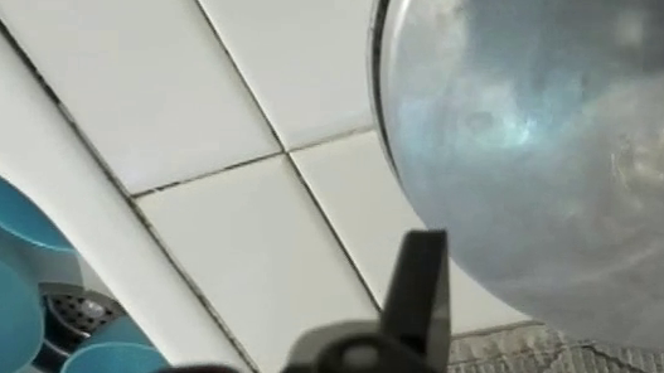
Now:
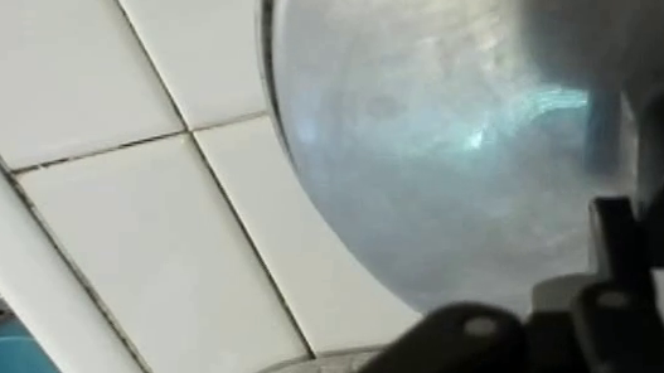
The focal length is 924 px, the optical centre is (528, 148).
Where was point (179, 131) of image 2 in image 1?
[277, 152]
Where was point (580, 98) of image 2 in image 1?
[651, 111]
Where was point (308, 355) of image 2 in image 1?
hidden
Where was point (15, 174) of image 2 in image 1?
[134, 198]
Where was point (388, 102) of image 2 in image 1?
[478, 127]
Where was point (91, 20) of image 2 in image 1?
[199, 61]
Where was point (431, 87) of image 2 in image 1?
[515, 112]
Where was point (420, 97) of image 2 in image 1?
[505, 121]
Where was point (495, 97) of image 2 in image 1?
[578, 112]
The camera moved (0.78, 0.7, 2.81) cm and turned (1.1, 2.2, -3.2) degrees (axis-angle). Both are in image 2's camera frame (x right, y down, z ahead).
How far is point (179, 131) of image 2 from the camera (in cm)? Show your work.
Same point in image 1: (277, 152)
Lens distortion: small
Without the rotation = (277, 152) rotated by (-1.1, -2.2, 3.2) degrees = (238, 155)
Shift in x = 238 - 179 = 59 px
Pixels from centre = 238 - 528 = -290 px
Depth = (focal length * move right - pixels from centre * move ahead) / shift = (924 * 0.78 - (-290) * 2.81) / 59 = (720.72 - (-814.9)) / 59 = 1535.62 / 59 = 26.0 cm
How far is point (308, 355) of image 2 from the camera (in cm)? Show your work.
Same point in image 1: hidden, so can't triangulate
Depth ~ 31.0 cm
